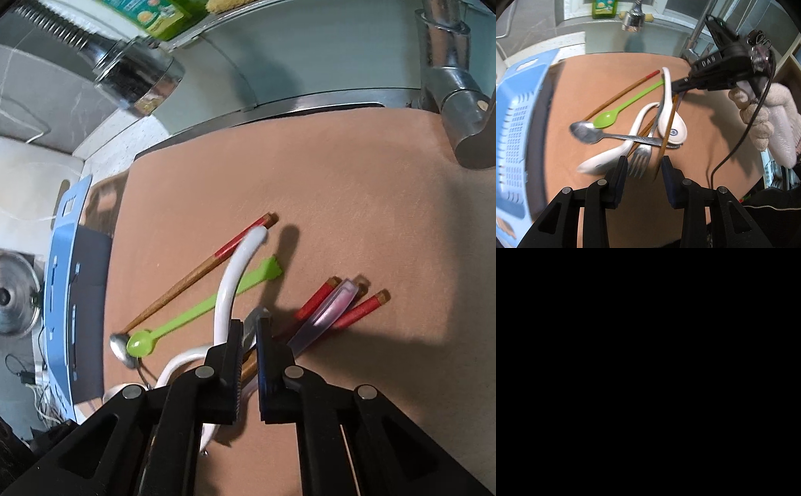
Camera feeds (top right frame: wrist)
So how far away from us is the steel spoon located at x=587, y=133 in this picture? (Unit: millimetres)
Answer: about 163 mm
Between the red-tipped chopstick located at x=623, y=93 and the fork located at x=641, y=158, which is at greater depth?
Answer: the red-tipped chopstick
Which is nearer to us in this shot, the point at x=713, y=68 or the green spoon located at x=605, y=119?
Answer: the point at x=713, y=68
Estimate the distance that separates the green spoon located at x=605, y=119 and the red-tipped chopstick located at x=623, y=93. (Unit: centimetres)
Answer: about 6.1 cm
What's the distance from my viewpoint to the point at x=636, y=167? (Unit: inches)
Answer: about 6.4 in
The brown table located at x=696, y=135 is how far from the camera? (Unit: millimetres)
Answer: about 211 mm
